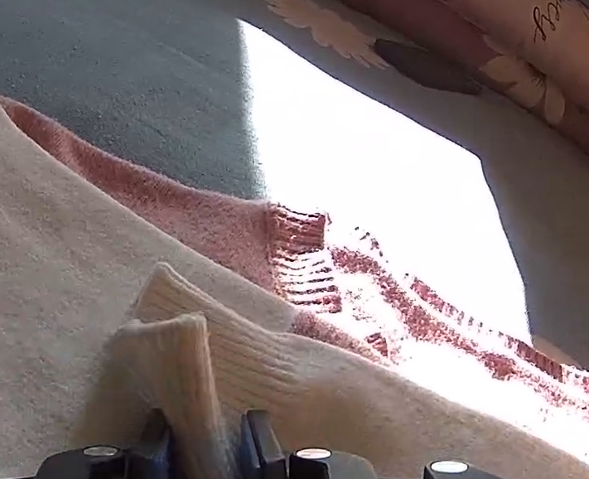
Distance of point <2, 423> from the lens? The camera is 5.4 inches from point <2, 423>.
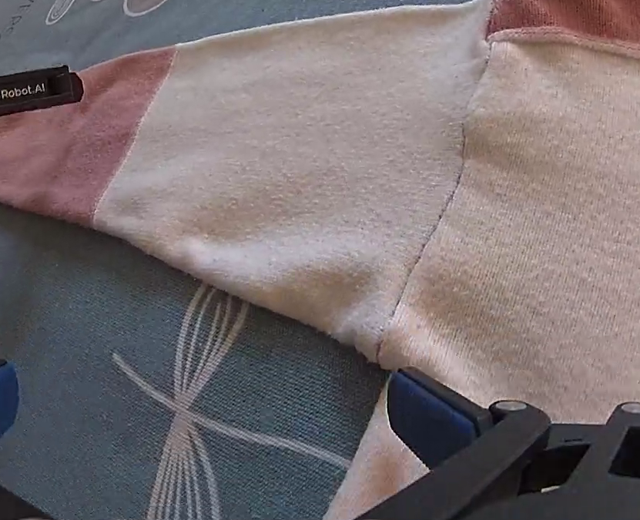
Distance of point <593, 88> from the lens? The camera is 7.4 inches from point <593, 88>.
